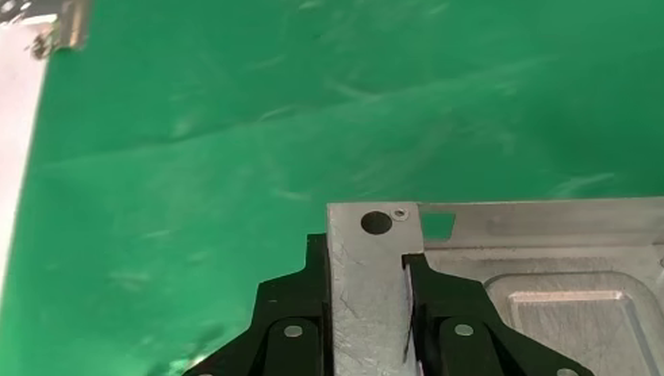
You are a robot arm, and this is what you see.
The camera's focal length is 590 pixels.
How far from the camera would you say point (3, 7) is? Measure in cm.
I'd estimate 34.7 cm.
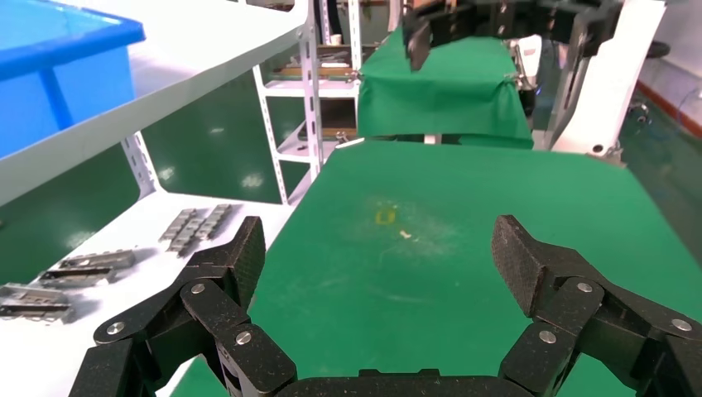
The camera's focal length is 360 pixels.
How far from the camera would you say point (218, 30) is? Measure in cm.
I'd estimate 56.9 cm.
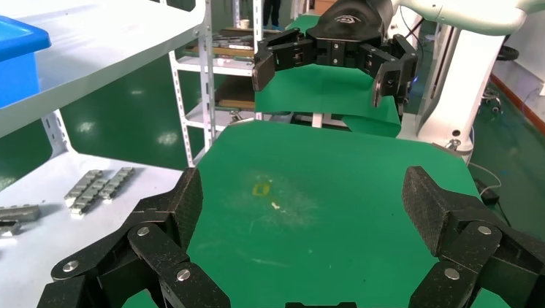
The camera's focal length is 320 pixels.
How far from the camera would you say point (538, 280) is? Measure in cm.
I'd estimate 9.1 cm.
